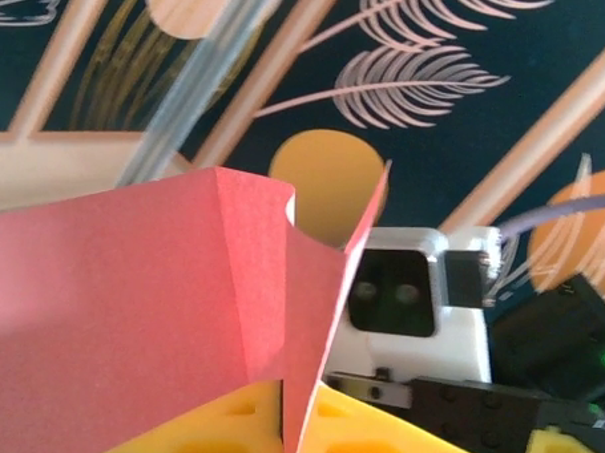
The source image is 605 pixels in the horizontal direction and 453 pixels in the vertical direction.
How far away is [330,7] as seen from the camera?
72.0 cm

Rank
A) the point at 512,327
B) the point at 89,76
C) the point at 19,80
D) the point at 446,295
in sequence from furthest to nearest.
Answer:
1. the point at 89,76
2. the point at 19,80
3. the point at 512,327
4. the point at 446,295

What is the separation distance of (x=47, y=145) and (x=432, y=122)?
498 mm

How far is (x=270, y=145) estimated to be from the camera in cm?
78.8

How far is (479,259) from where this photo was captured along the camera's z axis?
21.4 centimetres

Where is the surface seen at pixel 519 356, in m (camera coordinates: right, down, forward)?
(0.112, 0.067, 0.277)

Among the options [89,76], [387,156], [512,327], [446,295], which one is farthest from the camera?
[387,156]

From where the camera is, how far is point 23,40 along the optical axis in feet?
1.67

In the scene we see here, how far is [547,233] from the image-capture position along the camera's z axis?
2.189ft

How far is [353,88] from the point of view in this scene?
730mm

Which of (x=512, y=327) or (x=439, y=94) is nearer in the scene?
(x=512, y=327)

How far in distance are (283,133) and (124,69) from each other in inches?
9.48

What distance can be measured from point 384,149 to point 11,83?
465 millimetres

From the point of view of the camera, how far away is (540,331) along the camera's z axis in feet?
0.91

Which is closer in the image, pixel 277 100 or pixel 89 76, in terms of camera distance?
pixel 89 76

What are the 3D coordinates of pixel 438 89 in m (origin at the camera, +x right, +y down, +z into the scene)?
(0.177, -0.179, 0.690)

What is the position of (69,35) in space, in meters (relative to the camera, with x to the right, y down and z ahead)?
(-0.252, -0.207, 0.552)

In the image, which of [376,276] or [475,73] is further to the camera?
[475,73]

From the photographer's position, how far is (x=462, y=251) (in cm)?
21.7

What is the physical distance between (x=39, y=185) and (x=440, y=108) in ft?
1.78

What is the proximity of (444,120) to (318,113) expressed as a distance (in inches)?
6.91

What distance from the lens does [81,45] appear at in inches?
22.71

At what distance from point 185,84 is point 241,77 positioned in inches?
3.38
